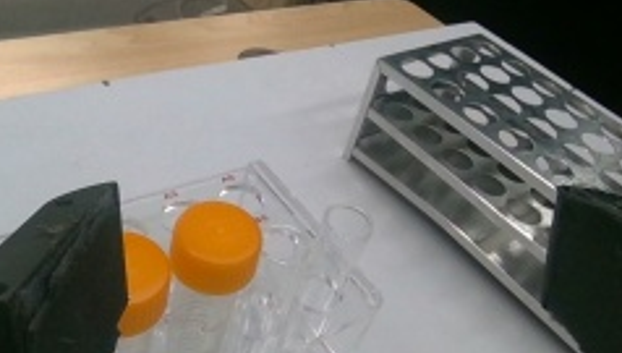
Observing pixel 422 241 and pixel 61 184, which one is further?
pixel 422 241

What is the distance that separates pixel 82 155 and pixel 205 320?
0.673 ft

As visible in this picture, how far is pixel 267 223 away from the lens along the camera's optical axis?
0.208 meters

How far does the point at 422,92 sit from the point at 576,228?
228 millimetres

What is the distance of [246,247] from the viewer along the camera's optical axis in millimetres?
130

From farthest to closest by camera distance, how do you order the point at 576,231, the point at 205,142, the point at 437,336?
1. the point at 205,142
2. the point at 437,336
3. the point at 576,231

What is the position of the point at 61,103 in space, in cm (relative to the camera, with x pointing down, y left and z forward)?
(-4.5, 15.4, 34.3)

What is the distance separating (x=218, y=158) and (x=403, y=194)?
0.113 m

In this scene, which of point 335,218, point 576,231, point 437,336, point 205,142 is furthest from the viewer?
point 205,142

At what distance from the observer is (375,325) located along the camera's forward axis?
0.275 m

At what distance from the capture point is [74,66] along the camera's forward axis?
410mm

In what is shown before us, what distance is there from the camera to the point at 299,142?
1.224 feet

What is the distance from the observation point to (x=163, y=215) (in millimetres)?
198

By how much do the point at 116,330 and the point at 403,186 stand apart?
26.9 centimetres

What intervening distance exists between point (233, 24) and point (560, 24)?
33.29 inches

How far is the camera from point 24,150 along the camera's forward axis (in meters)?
0.304

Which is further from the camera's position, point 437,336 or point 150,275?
point 437,336

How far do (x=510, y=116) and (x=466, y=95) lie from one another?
2.6 cm

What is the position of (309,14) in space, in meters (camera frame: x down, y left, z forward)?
(-0.160, 0.002, 0.574)

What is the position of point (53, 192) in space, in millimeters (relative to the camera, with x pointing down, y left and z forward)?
(8, 134, 288)

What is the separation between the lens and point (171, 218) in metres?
0.199

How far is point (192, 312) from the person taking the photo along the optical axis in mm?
138

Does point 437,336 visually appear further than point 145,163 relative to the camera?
No
